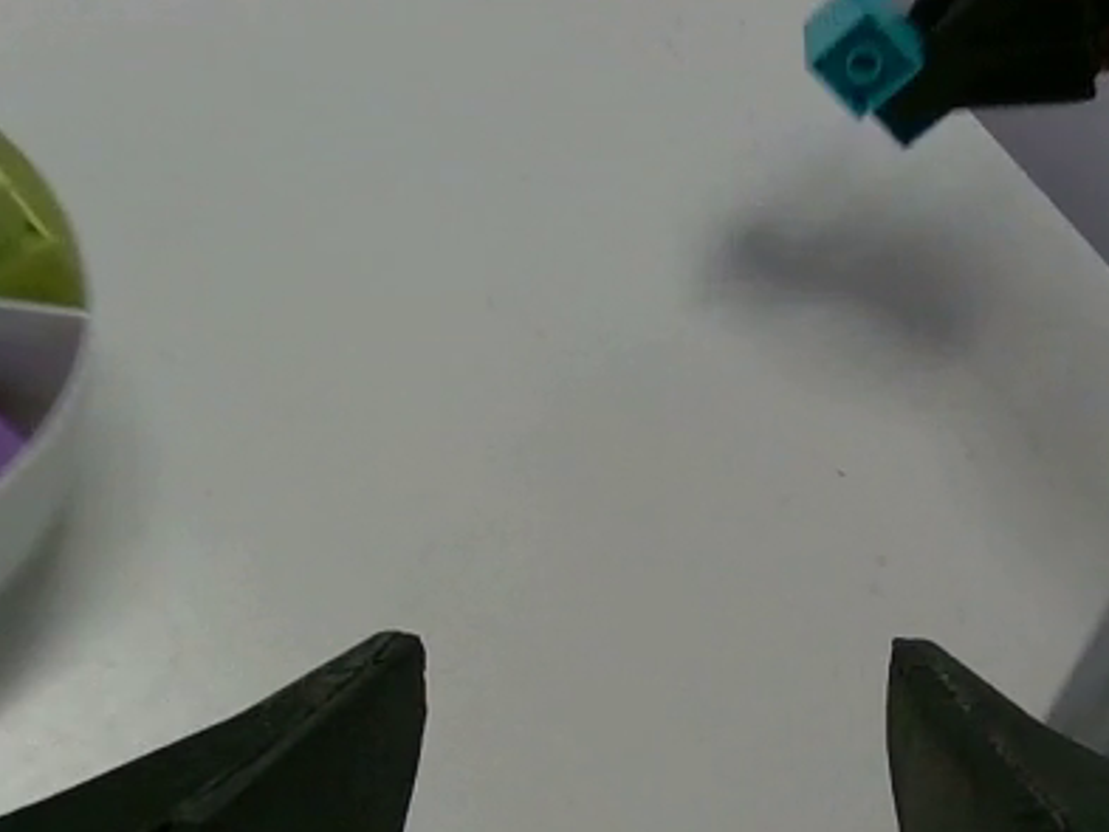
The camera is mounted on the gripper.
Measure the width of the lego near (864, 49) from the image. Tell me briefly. Around 4.5 centimetres across.
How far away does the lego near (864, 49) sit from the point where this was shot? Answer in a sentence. That's 42.1 centimetres.
